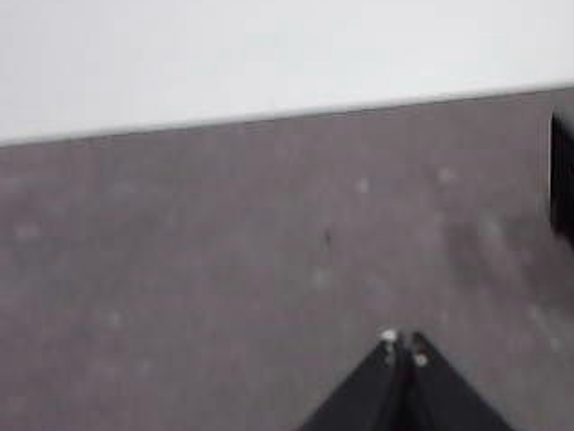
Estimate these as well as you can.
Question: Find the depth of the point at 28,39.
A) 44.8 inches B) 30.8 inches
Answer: B

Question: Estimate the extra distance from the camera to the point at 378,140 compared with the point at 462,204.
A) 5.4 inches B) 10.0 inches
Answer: A

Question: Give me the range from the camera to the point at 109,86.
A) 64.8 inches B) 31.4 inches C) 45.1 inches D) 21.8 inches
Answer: B

